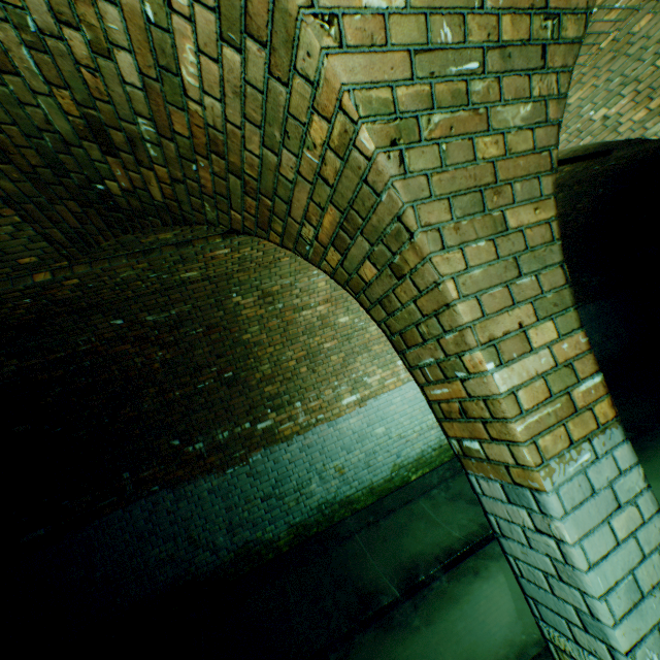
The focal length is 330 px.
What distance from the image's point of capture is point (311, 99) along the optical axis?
1092 millimetres

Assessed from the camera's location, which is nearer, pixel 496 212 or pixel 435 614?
pixel 496 212

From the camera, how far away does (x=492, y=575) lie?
4074 mm

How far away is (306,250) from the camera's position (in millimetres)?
1845

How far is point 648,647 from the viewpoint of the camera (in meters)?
1.12

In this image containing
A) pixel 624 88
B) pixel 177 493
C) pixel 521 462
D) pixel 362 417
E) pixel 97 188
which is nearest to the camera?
pixel 521 462

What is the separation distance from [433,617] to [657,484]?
357cm

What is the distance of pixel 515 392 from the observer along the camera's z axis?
1.20 meters

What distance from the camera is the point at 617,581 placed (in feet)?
3.76

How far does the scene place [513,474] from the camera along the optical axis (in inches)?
50.4

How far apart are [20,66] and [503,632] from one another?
5490 millimetres

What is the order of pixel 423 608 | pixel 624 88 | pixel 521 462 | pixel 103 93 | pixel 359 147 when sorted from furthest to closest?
pixel 423 608, pixel 624 88, pixel 103 93, pixel 521 462, pixel 359 147

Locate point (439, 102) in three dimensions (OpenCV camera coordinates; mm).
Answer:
(376, -779, 1131)

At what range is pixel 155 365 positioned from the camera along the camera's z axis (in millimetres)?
4973

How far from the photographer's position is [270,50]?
40.9 inches

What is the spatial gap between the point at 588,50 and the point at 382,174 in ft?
11.7

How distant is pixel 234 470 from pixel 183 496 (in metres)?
0.83

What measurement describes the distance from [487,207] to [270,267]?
3.85m

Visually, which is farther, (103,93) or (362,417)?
(362,417)

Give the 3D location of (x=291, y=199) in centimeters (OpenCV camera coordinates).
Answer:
(-19, -63, 158)

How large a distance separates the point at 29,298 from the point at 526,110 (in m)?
4.16

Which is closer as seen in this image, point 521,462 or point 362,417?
point 521,462

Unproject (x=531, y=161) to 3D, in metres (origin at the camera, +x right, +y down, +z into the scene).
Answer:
(0.81, -0.68, 1.32)
